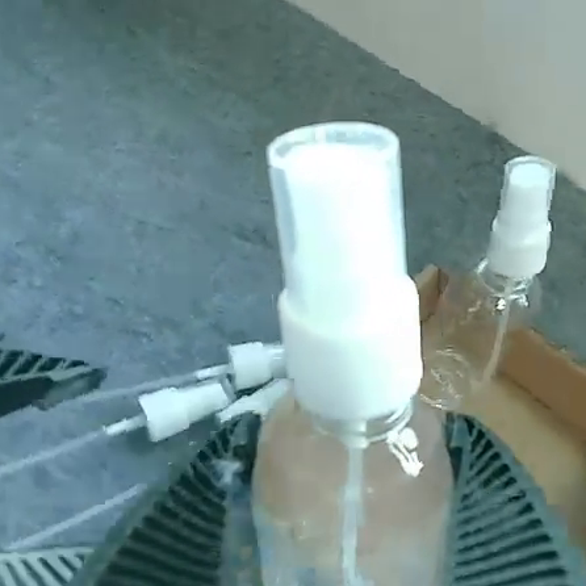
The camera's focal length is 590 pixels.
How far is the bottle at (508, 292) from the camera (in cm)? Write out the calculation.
True span: about 3.4 cm
Endpoints: (469, 273), (538, 307)
Apparent span = sqrt((538 - 469)^2 + (307 - 273)^2) = 77 px
Distance = focal length * true span / apparent span = 590 * 3.4 / 77 = 26.1 cm
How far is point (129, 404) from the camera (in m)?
0.291
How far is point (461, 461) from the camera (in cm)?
10.6
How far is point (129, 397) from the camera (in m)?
0.293
